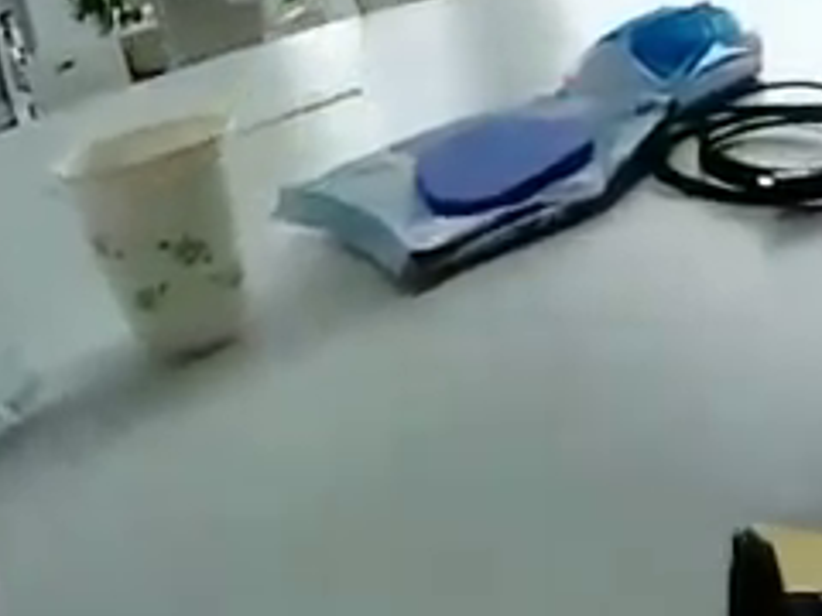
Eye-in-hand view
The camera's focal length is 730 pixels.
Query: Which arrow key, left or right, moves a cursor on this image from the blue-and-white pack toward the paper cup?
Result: Left
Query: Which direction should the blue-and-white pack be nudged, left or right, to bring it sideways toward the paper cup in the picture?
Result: Left
